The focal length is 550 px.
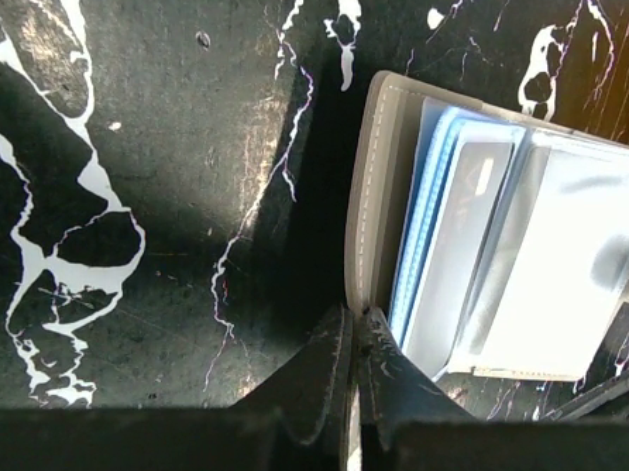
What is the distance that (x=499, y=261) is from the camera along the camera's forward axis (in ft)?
0.61

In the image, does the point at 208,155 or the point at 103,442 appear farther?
the point at 208,155

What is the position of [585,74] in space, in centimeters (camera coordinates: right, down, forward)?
(10.6, -6.3, 20.7)

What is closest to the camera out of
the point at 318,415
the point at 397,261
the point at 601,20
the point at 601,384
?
the point at 318,415

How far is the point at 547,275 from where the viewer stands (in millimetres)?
197

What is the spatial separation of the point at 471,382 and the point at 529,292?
6.3 cm

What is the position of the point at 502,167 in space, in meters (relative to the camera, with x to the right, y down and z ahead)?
(0.056, -0.020, 0.161)

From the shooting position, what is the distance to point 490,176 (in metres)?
0.16

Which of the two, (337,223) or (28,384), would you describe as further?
(337,223)

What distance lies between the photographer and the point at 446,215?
15.0cm

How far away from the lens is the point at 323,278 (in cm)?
16.4

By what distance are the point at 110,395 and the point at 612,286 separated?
18.4cm

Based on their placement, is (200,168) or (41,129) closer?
(41,129)

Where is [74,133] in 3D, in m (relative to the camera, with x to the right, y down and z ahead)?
(-0.047, -0.020, 0.111)

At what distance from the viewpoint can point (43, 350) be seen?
0.12m

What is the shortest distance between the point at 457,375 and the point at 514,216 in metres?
0.09

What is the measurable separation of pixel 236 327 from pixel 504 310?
0.339 ft

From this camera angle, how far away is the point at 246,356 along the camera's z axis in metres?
0.16

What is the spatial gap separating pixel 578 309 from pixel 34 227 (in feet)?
0.62

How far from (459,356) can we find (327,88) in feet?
0.38

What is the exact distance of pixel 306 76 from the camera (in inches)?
5.38

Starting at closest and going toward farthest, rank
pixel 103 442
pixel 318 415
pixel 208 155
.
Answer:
pixel 103 442, pixel 318 415, pixel 208 155

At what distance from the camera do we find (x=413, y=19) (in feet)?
0.49
